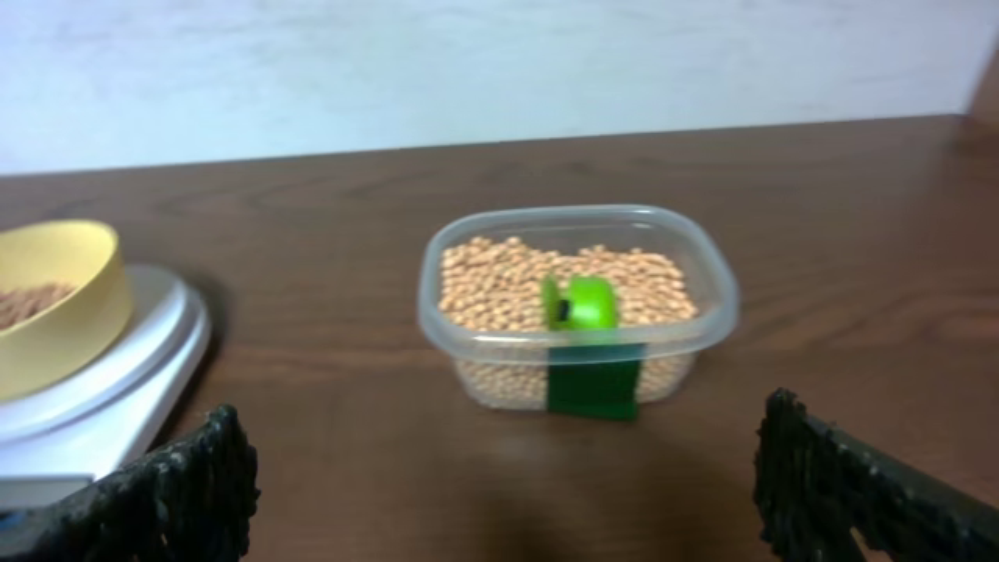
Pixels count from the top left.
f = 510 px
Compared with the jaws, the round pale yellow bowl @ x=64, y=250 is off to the left.
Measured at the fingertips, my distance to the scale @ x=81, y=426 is 27.9 cm.
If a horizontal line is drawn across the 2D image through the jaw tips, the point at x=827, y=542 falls below it.
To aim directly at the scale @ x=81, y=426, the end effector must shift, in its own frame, down.
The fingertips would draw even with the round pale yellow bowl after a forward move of 21.9 cm.
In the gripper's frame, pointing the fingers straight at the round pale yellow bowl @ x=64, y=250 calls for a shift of 27.0 cm left and 4.3 cm down.
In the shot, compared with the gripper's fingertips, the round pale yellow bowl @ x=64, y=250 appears higher.
